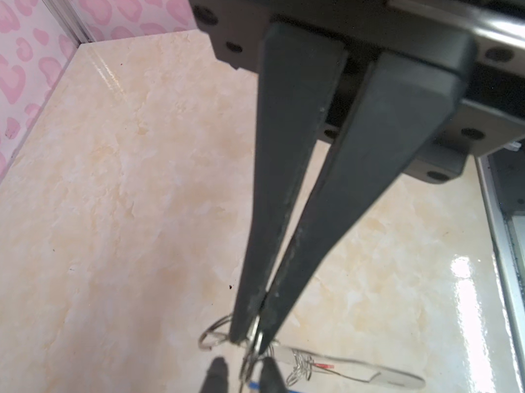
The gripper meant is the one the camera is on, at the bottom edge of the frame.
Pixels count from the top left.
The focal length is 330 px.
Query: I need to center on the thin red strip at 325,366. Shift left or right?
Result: Right.
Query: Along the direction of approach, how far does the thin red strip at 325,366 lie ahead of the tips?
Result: 0.146m.
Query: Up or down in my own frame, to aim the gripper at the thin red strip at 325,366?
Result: Down.
